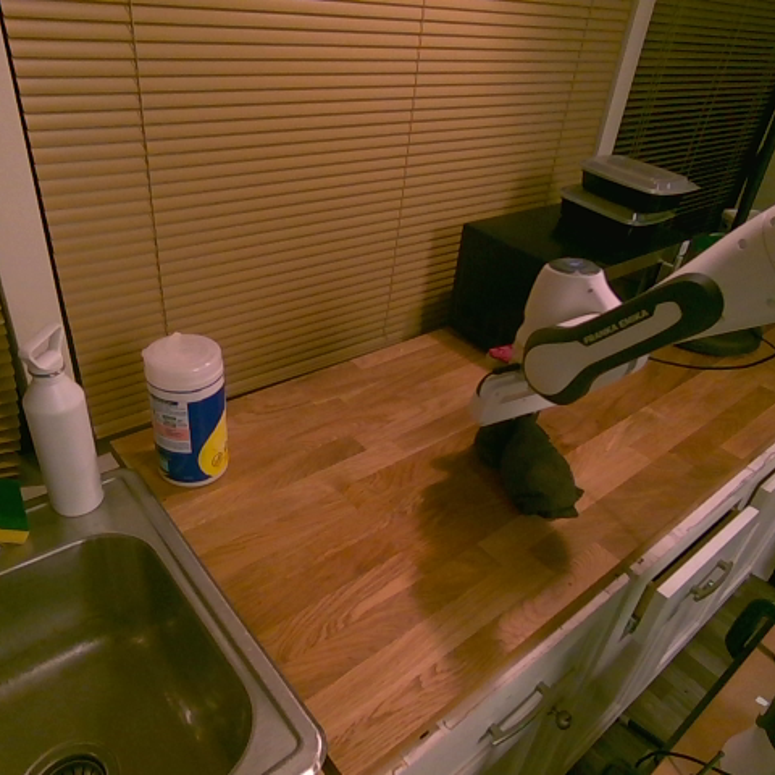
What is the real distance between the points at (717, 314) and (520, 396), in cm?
35.7
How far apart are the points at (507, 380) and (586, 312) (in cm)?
15.2
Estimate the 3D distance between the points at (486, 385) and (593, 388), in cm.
17.5
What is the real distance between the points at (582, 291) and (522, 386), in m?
0.17
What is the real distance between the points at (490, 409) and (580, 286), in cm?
21.9
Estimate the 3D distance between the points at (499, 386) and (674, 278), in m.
0.31
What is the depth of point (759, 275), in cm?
61.2
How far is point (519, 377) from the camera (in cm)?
94.6
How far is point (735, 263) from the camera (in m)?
0.63
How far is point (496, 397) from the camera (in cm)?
93.4
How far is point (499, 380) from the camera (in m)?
0.94
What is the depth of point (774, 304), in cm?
61.9
